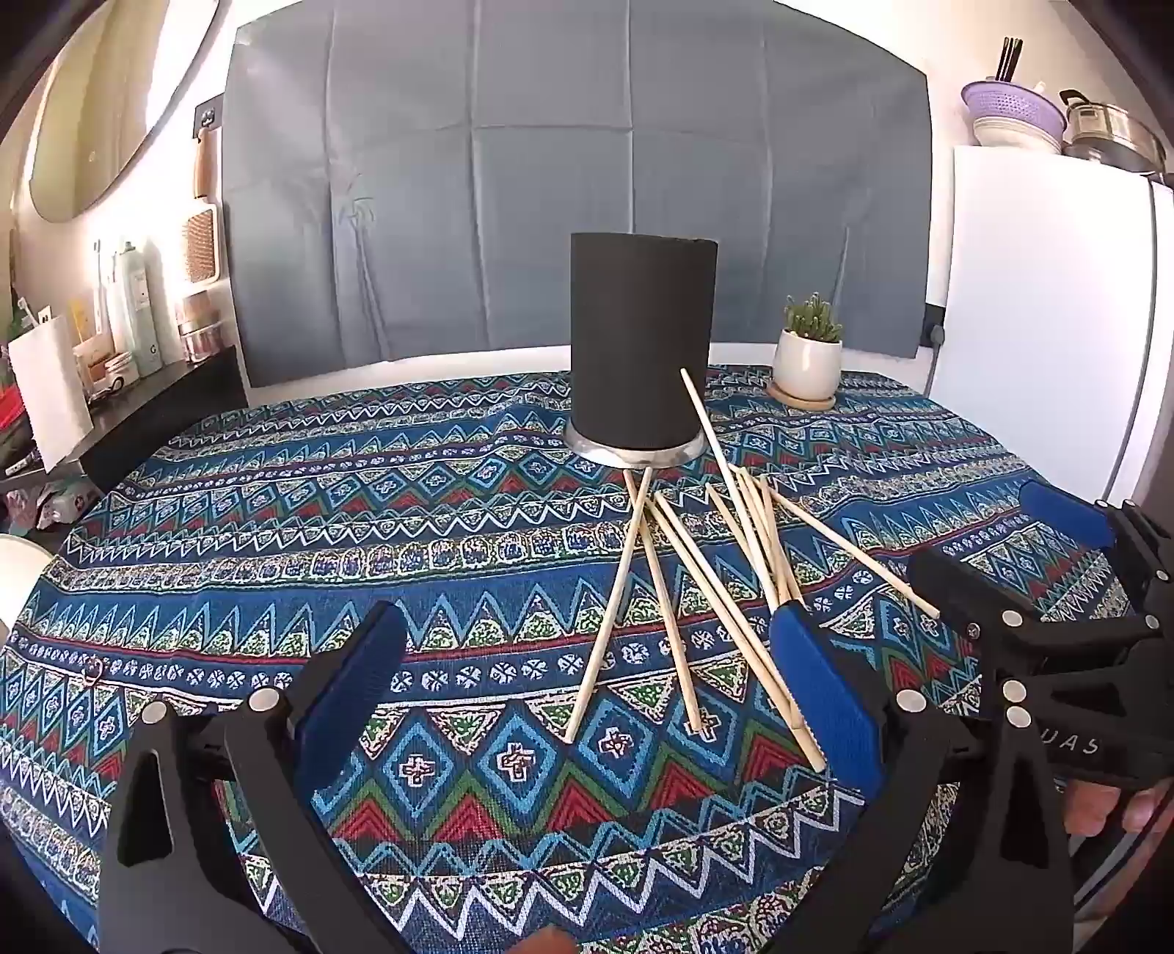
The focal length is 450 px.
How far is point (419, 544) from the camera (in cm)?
24.1
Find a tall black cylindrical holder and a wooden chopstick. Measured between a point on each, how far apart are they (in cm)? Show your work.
Tall black cylindrical holder: pixel (642, 293), depth: about 27.5 cm
Wooden chopstick: pixel (637, 511), depth: about 26.5 cm
Offset in the image plane: about 14.0 cm
Depth offset = 27.5 - 26.5 = 1.0 cm
Distance = sqrt(offset in the image plane^2 + depth offset^2) = sqrt(14.0^2 + 1.0^2) = 14.0 cm
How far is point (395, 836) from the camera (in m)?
0.108
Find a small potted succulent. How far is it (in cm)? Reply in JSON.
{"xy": [808, 349], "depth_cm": 42.0}
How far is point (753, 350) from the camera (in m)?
0.655
